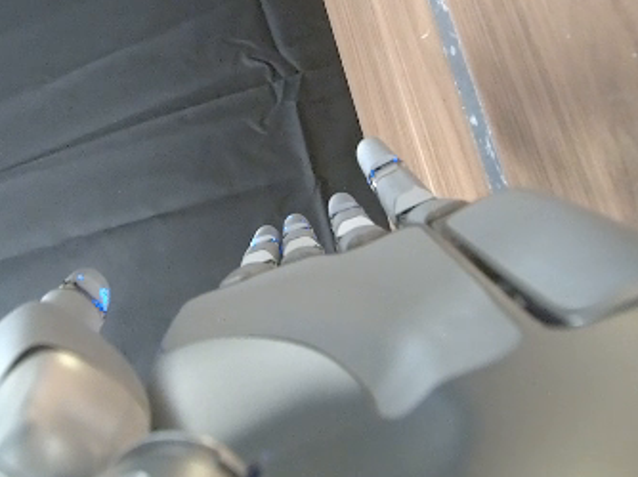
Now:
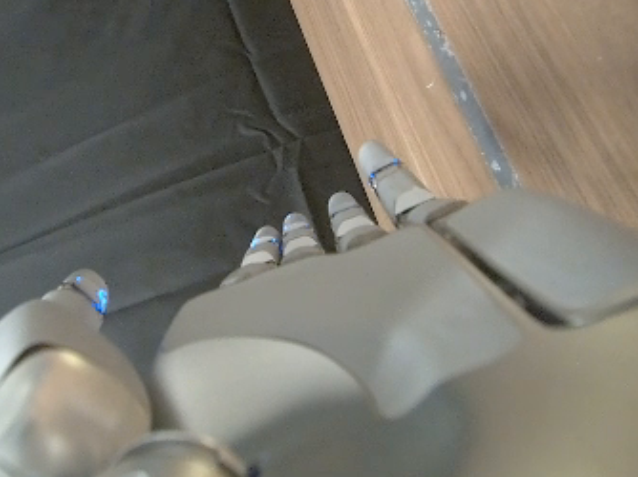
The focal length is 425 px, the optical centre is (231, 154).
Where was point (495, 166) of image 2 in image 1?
[473, 121]
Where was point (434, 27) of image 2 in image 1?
out of view
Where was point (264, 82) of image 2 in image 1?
[269, 13]
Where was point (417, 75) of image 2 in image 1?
[414, 23]
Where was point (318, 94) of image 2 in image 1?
[321, 28]
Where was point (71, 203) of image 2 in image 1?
[78, 124]
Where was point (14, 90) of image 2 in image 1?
[19, 7]
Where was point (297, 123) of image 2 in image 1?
[298, 56]
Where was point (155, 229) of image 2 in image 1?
[157, 153]
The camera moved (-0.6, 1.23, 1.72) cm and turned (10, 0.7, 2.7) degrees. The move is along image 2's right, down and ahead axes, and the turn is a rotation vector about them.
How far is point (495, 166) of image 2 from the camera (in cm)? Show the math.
In image 1: (473, 121)
Lens distortion: small
Corrected for the turn = (473, 121) rotated by (-10, -0.7, -2.7) degrees = (466, 184)
Parallax in x = 466 - 495 = -29 px
Pixels from centre = 466 - 231 = 235 px
Depth = (focal length * move right - pixels from centre * move ahead) / parallax = (425 * (-0.6) - 235 * 1.72) / (-29) = (-255 - 404.2) / (-29) = -659.2 / (-29) = 22.7 cm
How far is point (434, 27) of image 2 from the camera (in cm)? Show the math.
In image 1: out of view, so can't triangulate
Depth ≈ 24.0 cm
